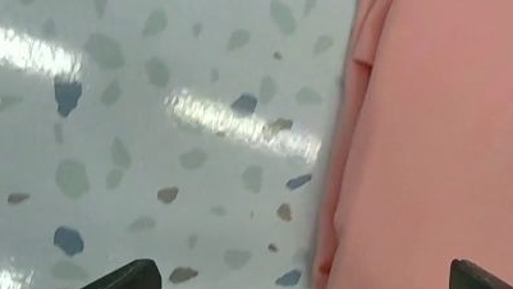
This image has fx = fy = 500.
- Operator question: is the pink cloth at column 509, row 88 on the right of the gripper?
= yes
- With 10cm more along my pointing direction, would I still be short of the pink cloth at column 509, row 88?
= yes
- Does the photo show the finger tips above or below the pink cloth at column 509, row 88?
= below
